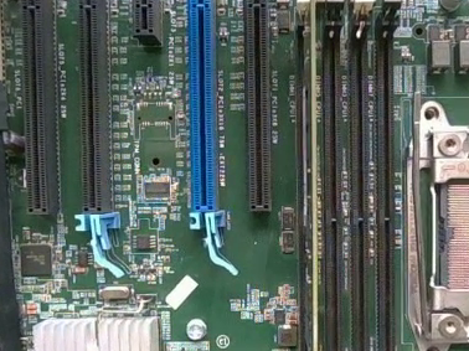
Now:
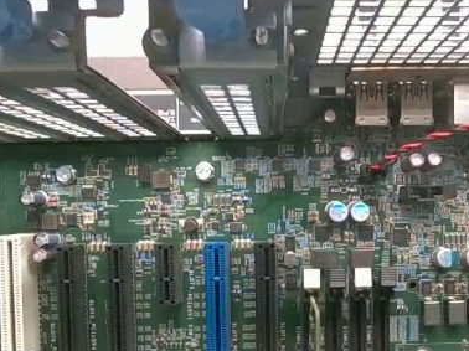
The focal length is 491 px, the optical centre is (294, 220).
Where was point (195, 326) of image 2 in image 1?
[177, 74]
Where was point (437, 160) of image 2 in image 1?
out of view
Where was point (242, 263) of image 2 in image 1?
[229, 3]
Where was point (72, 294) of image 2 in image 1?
[38, 23]
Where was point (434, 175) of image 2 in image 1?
out of view
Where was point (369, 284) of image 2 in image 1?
[371, 1]
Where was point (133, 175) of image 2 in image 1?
out of view
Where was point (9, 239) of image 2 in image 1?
out of view
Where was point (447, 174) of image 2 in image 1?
out of view
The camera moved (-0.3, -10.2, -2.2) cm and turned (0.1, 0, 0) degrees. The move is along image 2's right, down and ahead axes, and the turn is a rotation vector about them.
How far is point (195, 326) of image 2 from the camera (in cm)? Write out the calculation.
In image 1: (177, 74)
Lens distortion: small
Corrected for the turn = (177, 74) rotated by (-0.1, 0, 0) degrees = (177, 75)
Parallax in y = 75 - 326 = -251 px
Pixels from centre = 75 - 220 = -145 px
Depth = (focal length * move down - pixels from centre * move ahead) / parallax = (491 * (-10.2) - (-145) * (-2.2)) / (-251) = (-5008.2 - 319) / (-251) = -5327.2 / (-251) = 21.2 cm
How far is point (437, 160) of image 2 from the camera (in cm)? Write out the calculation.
In image 1: out of view, so can't triangulate
Estimated depth ≈ 20.0 cm
